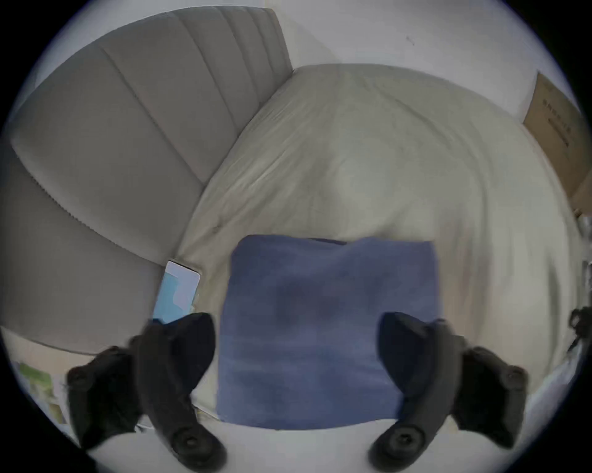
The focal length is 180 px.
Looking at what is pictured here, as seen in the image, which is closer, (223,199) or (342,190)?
(342,190)

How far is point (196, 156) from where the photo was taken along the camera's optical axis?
0.240 meters

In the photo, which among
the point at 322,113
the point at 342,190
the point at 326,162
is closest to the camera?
the point at 342,190

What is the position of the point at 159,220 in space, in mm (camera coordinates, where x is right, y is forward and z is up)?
(-190, 194, 23)

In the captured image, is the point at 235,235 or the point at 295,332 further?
the point at 235,235

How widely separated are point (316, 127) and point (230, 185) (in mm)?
191

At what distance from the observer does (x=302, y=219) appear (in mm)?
209

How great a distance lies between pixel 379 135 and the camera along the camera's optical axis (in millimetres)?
249

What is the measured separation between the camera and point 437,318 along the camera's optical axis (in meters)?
0.130

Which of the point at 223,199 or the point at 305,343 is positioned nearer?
the point at 305,343

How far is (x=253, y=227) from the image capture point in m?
0.219

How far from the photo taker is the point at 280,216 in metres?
0.217

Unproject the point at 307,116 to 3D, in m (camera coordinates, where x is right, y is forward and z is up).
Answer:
(0.023, 0.312, 0.254)

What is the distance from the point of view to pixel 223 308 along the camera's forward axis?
0.176m

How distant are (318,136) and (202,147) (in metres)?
0.201

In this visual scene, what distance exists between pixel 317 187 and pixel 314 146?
0.301 feet

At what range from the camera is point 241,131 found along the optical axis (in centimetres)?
33.6

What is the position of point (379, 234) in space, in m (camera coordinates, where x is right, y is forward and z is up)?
(0.093, 0.182, 0.004)

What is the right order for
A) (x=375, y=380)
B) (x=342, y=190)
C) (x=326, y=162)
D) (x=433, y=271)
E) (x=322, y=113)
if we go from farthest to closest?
1. (x=322, y=113)
2. (x=326, y=162)
3. (x=342, y=190)
4. (x=433, y=271)
5. (x=375, y=380)

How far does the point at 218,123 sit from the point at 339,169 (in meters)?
0.240

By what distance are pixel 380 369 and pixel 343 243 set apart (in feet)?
0.455

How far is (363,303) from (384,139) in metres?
0.261

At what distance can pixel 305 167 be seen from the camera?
245 millimetres
